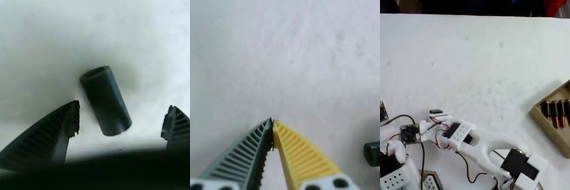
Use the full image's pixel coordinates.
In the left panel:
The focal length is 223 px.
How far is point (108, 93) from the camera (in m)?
0.116
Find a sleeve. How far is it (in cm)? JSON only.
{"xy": [106, 101], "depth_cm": 11.6}
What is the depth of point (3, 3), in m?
0.109
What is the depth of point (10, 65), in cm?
11.2
